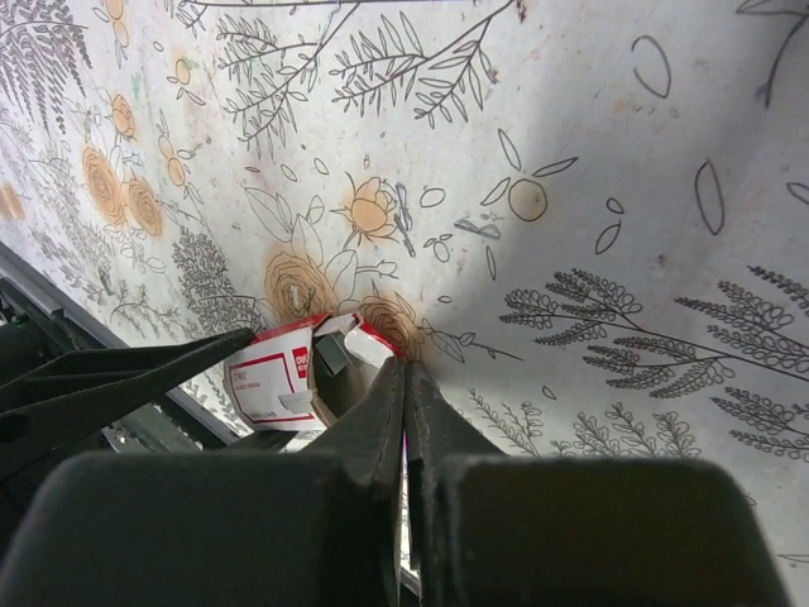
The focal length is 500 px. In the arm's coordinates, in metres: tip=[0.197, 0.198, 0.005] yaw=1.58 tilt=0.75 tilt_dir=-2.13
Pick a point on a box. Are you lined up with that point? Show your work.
Box: at (305, 369)
Going straight down, the gripper lands at: (414, 364)
Error right in the picture ≈ -0.032 m
Error up in the picture ≈ -0.007 m
Picture right, in the arm's axes = (cos(yaw), sin(yaw)) = (cos(1.58), sin(1.58)) = (-0.009, 1.000)
Picture up, in the arm's axes = (-sin(yaw), cos(yaw)) = (-1.000, -0.009)
Move = error right · picture right + error up · picture up = -0.032 · (-0.009, 1.000) + (-0.007) · (-1.000, -0.009) = (0.007, -0.032) m
Target = tip + move = (0.197, 0.198) + (0.007, -0.032) = (0.204, 0.166) m
Distance to move = √(0.007² + (-0.032)²) = 0.033 m
Lined up (within 0.02 m)? 0.033 ≥ 0.02, so no
